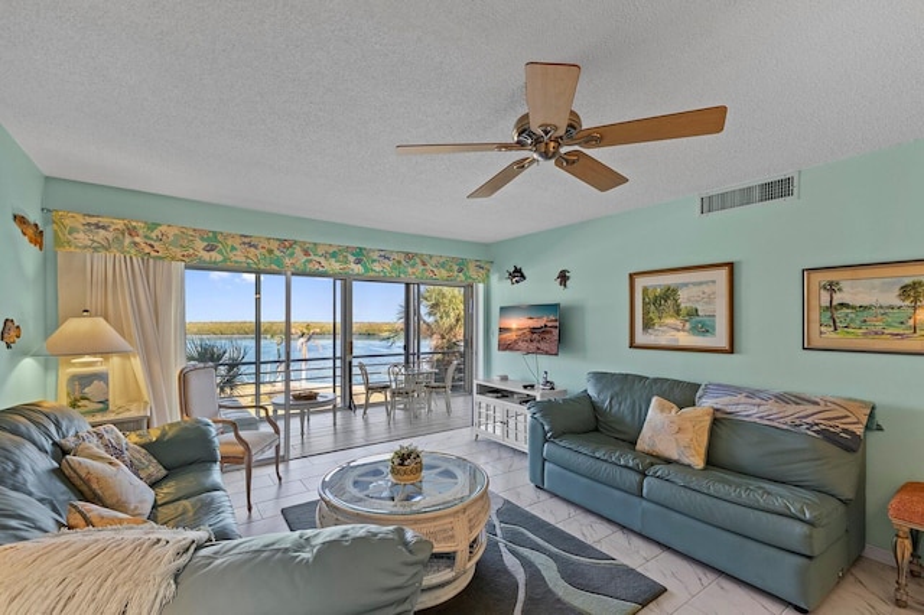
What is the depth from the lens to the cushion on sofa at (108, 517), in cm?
145.4
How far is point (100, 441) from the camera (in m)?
2.264
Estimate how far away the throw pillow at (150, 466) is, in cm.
241.2
